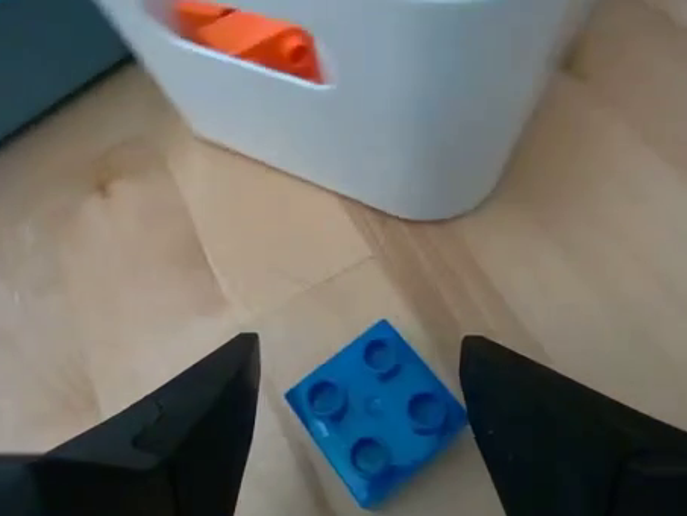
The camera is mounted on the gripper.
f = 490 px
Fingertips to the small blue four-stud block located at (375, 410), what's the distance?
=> Looks like 0.6 inches.
